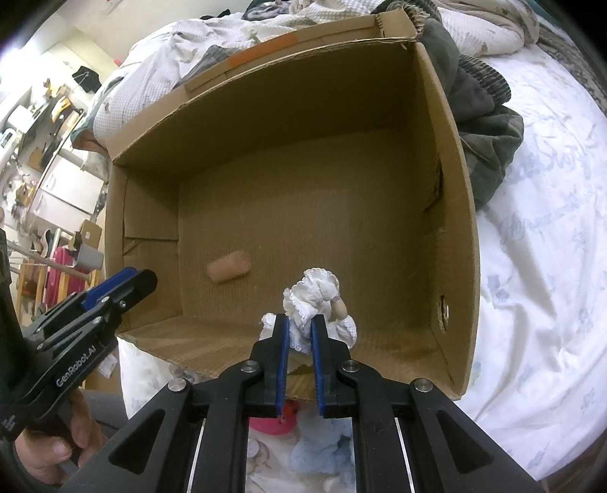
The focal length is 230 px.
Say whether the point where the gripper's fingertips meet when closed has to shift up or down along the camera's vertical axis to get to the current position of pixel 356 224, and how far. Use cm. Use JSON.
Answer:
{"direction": "up", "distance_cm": 6.7}

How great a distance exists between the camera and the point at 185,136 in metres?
0.160

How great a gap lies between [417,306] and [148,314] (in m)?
0.264

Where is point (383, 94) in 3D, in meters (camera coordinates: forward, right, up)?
(0.122, 0.056, 0.115)

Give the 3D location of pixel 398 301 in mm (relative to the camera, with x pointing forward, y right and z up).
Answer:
(173, 77, -31)

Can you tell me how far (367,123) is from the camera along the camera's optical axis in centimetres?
16.4

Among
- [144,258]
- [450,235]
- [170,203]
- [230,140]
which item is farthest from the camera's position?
[170,203]

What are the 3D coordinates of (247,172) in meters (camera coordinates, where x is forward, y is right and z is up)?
(0.221, -0.055, 0.092)

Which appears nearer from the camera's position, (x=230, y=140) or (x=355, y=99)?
(x=355, y=99)

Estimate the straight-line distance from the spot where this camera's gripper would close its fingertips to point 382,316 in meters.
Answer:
0.080

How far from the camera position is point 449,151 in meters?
0.079

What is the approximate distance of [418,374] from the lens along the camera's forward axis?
101 mm

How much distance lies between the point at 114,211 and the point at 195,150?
0.104m

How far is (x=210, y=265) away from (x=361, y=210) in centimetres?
16.2

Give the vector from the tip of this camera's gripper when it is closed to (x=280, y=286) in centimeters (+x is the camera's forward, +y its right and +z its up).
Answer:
(7.9, -2.0, 1.5)

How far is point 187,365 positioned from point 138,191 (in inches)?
7.55

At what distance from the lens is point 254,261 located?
0.219 meters

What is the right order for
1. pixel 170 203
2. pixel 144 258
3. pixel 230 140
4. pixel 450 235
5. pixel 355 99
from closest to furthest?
pixel 450 235 → pixel 355 99 → pixel 230 140 → pixel 144 258 → pixel 170 203

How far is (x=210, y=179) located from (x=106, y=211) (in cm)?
12.3

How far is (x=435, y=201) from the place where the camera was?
125 millimetres

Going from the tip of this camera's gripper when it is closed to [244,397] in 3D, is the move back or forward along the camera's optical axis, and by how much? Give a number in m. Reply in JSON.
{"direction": "back", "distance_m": 0.067}

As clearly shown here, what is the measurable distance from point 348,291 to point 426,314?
0.224 ft

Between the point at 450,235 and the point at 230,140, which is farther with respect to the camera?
the point at 230,140

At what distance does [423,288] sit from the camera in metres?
0.166

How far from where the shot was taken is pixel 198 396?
63 mm

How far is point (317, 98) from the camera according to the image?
13.2cm
